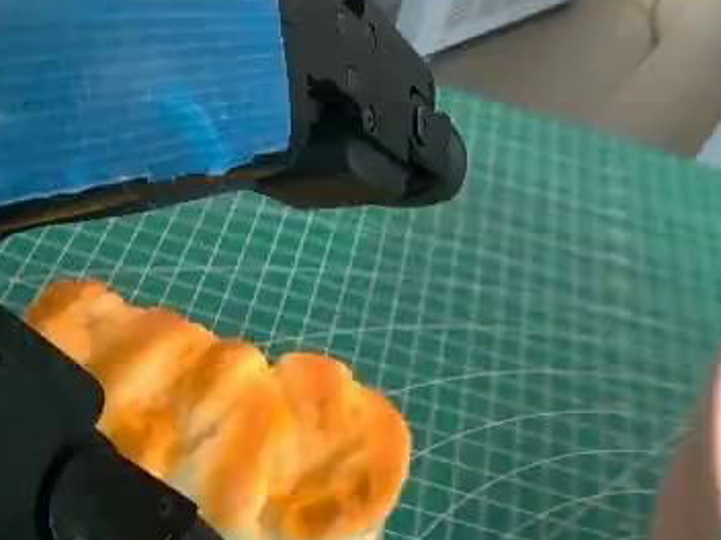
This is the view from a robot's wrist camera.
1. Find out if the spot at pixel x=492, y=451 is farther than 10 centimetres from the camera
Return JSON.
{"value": true}
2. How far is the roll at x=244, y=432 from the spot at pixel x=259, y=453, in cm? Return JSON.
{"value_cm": 0.6}
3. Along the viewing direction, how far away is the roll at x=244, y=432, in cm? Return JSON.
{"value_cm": 19.3}
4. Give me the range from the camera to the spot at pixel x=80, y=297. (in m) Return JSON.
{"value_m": 0.211}
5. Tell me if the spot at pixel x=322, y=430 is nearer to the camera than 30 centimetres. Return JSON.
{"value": true}
